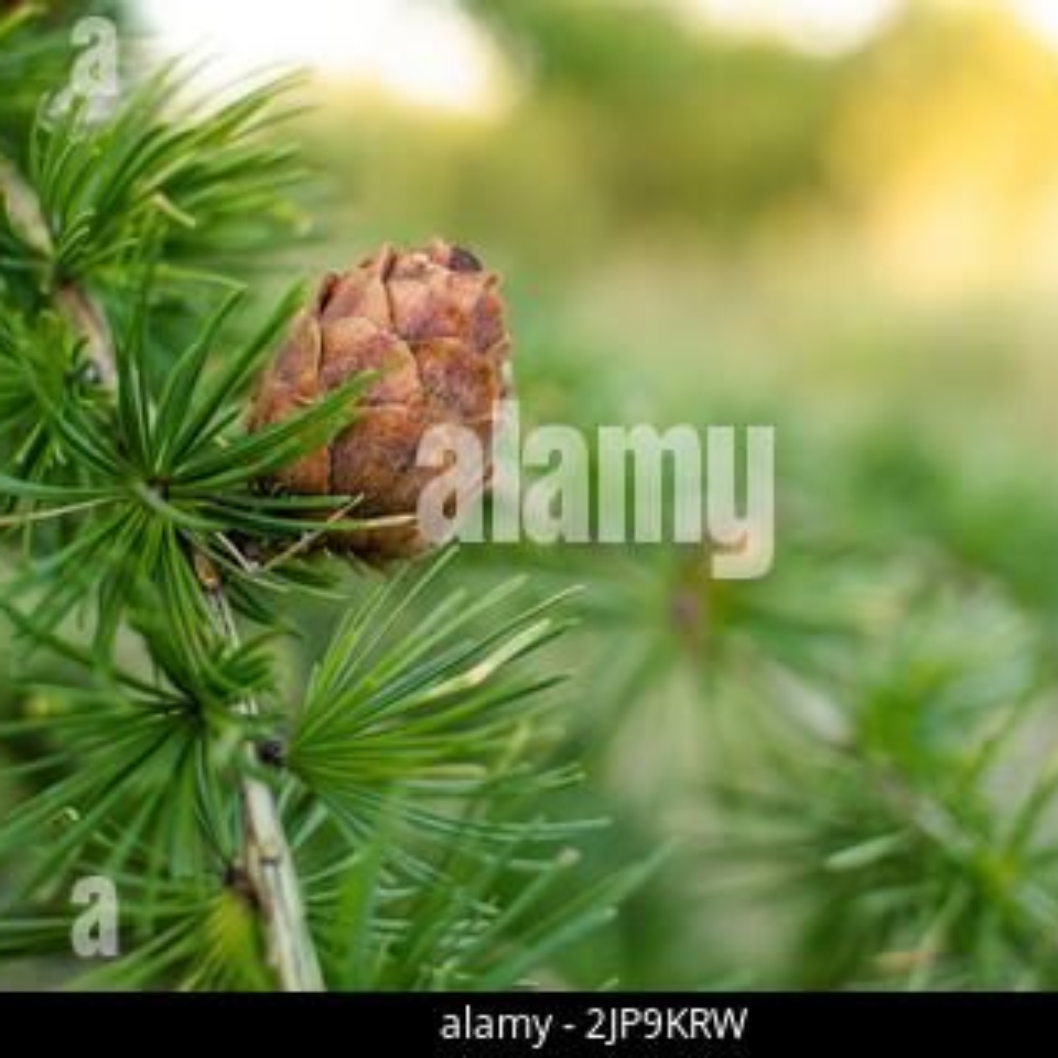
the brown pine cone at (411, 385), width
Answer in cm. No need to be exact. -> 2 centimeters
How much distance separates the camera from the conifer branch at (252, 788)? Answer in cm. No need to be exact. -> 22 centimeters
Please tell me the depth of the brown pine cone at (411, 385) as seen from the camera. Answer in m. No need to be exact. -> 0.23 meters
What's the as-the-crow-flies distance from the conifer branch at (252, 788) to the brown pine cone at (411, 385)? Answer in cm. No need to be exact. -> 4 centimeters
